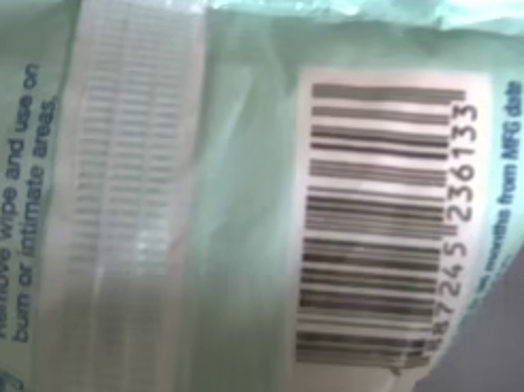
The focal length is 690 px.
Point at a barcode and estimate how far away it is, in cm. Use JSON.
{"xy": [395, 131], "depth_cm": 6.8}
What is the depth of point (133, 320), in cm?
6.7
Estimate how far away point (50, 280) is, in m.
0.068
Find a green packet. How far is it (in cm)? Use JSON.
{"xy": [209, 111], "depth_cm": 7.0}
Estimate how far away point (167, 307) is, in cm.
6.6
